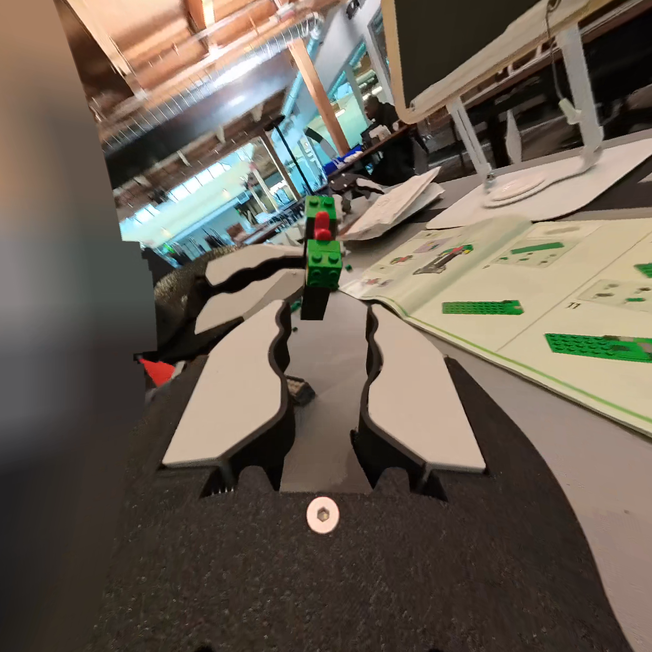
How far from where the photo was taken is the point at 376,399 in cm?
7.7

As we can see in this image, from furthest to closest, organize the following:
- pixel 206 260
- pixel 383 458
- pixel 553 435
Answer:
pixel 206 260 → pixel 553 435 → pixel 383 458

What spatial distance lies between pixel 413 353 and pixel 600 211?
0.971 feet

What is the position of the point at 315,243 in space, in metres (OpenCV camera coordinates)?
(-0.005, -0.041, 0.135)

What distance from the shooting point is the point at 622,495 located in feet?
0.342

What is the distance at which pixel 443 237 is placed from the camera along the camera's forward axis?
38.6 cm

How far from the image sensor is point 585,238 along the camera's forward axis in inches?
9.06

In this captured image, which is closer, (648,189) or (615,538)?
(615,538)

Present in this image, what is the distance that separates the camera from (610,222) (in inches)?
9.04

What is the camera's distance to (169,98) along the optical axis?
3726mm

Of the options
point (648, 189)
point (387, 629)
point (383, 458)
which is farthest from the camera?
point (648, 189)

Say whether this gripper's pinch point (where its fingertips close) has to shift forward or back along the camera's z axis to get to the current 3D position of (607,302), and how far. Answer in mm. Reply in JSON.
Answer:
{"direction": "forward", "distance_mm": 28}

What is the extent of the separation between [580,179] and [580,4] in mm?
156

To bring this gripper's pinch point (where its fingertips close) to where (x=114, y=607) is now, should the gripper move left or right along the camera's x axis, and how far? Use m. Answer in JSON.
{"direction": "left", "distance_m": 0.030}

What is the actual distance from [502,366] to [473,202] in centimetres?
35.9

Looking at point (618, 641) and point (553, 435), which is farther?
point (553, 435)

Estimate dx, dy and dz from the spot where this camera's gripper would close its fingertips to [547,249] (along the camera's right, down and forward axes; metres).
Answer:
(0.199, -0.059, 0.102)

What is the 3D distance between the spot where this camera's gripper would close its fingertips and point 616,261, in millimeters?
213

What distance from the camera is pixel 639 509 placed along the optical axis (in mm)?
99

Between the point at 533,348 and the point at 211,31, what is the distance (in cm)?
509.3

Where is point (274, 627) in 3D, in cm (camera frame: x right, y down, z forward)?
(-0.7, 4.2, 3.8)

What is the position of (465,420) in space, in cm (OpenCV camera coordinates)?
(3.6, 2.5, 7.2)

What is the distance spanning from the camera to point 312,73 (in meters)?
4.337

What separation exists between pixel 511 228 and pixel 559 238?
1.97 inches

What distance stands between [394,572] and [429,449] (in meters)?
0.027

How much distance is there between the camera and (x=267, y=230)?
318.8cm

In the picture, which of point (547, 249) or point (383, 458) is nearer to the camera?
point (383, 458)
